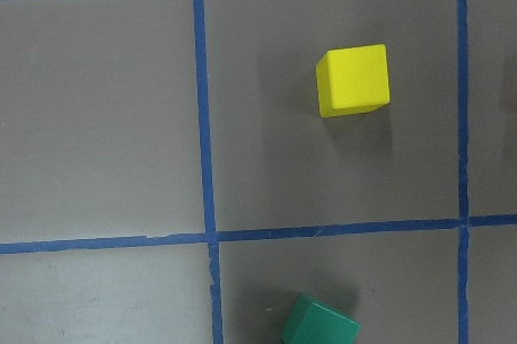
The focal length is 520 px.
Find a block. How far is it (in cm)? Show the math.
Location: (352, 78)
Edges: (317, 85), (387, 76)
Span in pixels = sqrt((387 - 317)^2 + (85 - 76)^2) = 71 px
Actual span: about 5.9 cm
Depth = focal length * actual span / span in pixels = 520 * 5.9 / 71 = 43.2 cm
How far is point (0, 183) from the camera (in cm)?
50.4
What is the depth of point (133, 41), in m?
0.490
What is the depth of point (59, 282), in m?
0.512
